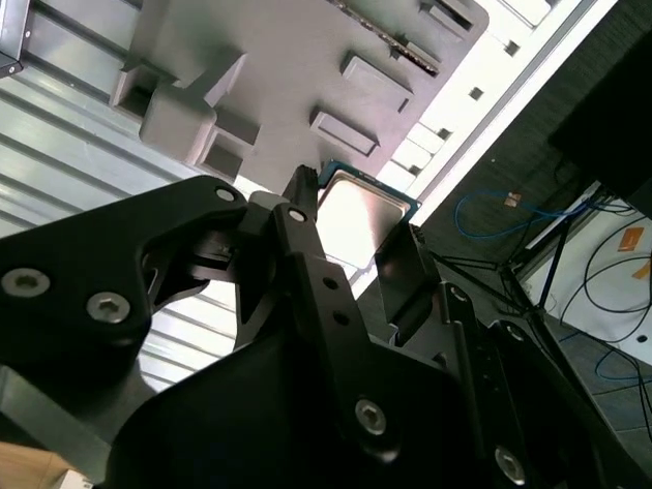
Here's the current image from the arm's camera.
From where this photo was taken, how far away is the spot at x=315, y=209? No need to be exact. 14 centimetres
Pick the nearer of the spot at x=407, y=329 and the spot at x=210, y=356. the spot at x=407, y=329
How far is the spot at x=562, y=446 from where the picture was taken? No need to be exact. 9 centimetres
